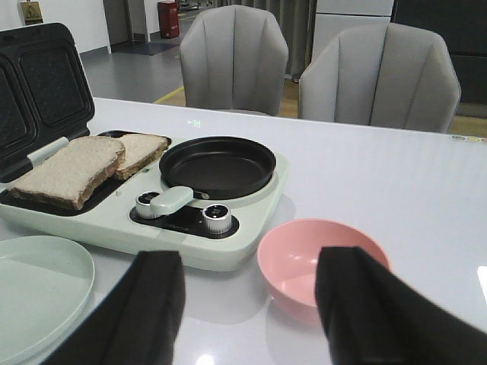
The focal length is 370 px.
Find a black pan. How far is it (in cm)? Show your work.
Location: (222, 167)
Edges: (160, 168), (274, 168)
Apparent size = 274 - 160 = 114 px
Physical size: about 15.8 cm
Depth = focal length * physical size / apparent size = 370 * 15.8 / 114 = 51.3 cm
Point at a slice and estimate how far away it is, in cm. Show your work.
Location: (65, 180)
Edges: (39, 201), (121, 142)
Apparent size = sqrt((121 - 39)^2 + (201 - 142)^2) = 101 px
Physical size: about 13.2 cm
Depth = focal length * physical size / apparent size = 370 * 13.2 / 101 = 48.4 cm
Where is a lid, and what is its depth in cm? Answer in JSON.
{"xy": [46, 100], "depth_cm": 58.4}
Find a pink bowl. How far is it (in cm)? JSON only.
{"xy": [288, 251], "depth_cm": 42.8}
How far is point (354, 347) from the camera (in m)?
0.077
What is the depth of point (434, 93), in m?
1.131
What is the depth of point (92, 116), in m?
0.667
